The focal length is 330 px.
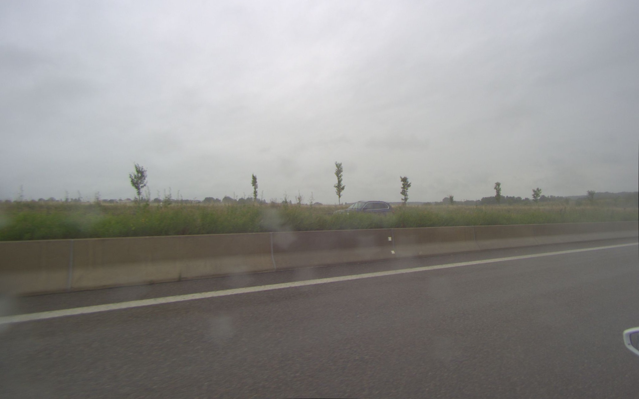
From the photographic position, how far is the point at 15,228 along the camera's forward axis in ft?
17.2

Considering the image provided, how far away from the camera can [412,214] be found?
32.5 feet

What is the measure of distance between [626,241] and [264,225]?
49.9 feet

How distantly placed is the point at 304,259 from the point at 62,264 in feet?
14.2

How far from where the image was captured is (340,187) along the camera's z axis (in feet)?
123

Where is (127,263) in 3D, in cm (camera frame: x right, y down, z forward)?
(-339, 103, 571)

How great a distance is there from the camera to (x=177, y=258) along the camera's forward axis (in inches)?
244

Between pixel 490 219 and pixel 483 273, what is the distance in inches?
225

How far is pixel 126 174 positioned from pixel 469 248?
88.4ft

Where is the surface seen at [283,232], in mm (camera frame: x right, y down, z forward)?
(-868, 659, 7387)

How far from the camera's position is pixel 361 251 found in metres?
8.31

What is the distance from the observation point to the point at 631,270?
771 cm

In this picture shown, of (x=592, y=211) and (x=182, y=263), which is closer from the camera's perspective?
(x=182, y=263)

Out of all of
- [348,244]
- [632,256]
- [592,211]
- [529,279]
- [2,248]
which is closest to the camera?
[2,248]

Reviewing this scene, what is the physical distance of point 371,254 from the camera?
842 centimetres

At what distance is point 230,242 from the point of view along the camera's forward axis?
265 inches

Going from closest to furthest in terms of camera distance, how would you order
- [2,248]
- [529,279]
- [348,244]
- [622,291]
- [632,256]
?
[2,248]
[622,291]
[529,279]
[348,244]
[632,256]

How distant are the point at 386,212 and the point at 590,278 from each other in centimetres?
494

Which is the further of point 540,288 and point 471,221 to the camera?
point 471,221

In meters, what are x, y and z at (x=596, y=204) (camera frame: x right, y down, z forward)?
(14.14, 0.15, 16.86)

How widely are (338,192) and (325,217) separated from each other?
96.6 feet

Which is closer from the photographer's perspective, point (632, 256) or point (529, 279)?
point (529, 279)

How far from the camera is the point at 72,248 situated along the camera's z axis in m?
5.39
